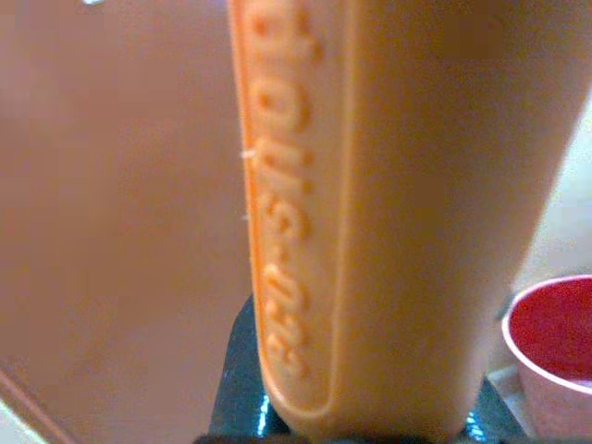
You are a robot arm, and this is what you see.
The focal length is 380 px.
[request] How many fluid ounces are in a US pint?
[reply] 16 fluid ounces
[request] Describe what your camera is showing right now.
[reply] An orange plastic piece with raised lettering fills the middle of the view, with a plain brown surface on the left and a cup with a red inside at the lower right.
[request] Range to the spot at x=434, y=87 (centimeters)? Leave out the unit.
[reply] 4.4
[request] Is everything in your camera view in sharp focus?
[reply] No, the image is soft and blurry overall.
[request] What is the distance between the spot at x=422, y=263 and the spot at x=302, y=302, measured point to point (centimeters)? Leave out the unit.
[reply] 2.1
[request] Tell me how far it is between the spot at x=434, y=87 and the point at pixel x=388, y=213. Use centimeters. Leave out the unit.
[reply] 1.7
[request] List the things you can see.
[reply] orange plastic object, red-lined cup, brown surface, dark gripper parts
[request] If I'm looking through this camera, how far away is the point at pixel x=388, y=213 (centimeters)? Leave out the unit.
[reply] 5.1
